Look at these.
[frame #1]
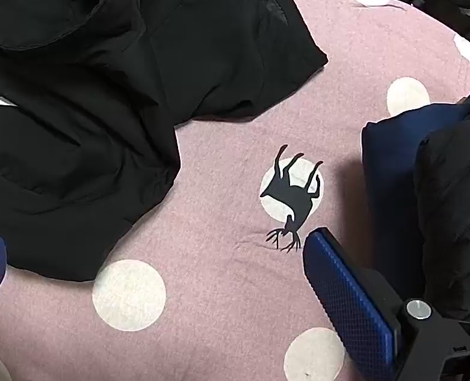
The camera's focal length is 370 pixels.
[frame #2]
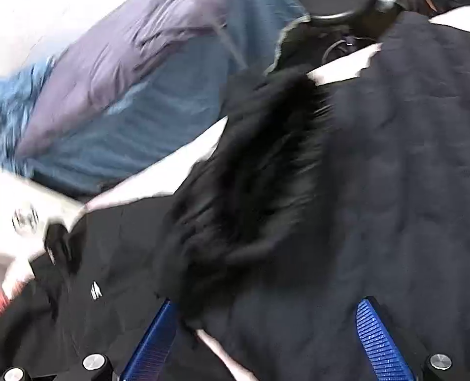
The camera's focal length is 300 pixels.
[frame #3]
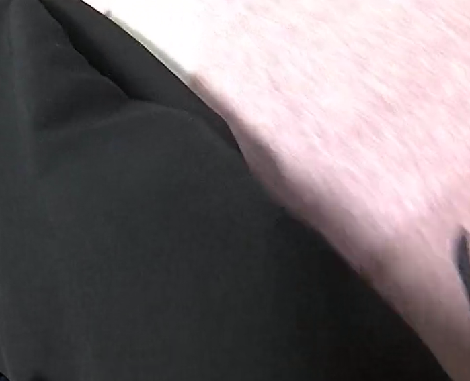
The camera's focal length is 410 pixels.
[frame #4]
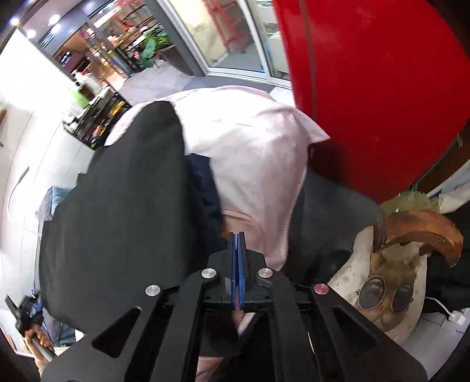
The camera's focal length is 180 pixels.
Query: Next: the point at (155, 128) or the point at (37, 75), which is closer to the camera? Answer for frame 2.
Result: The point at (155, 128).
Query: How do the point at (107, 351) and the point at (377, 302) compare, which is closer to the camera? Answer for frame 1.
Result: The point at (377, 302).
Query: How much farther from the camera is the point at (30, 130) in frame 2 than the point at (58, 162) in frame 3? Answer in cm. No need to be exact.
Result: 124 cm.
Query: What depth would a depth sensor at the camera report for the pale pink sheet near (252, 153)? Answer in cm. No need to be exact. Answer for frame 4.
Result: 30 cm.
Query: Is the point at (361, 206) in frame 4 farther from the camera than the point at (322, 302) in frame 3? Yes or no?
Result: Yes.
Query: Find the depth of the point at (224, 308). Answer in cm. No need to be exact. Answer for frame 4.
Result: 7 cm.
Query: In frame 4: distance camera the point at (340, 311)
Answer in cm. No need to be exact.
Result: 5 cm.
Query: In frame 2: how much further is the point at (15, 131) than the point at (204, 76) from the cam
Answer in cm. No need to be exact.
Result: 52 cm.
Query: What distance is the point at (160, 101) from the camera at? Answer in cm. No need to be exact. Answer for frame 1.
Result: 31 cm.
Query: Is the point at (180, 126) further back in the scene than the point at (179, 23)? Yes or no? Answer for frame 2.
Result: Yes.
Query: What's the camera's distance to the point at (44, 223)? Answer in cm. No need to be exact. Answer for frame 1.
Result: 28 cm.
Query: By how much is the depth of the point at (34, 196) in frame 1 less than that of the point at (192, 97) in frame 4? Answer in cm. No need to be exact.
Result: 14 cm.
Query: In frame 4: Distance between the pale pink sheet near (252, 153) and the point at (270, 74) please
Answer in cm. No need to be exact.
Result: 138 cm.
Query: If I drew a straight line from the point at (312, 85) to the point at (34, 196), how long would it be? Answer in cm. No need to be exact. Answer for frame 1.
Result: 33 cm.
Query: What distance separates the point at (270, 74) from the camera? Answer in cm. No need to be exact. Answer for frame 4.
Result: 129 cm.
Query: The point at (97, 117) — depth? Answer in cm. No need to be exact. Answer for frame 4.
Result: 74 cm.
